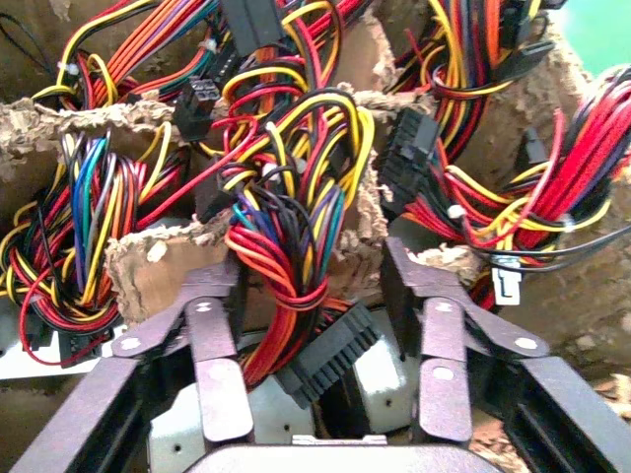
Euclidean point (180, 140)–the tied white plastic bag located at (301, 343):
tied white plastic bag not visible
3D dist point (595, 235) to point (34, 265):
9.5 in
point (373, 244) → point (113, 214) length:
3.9 in
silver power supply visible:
yes
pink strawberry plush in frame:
no
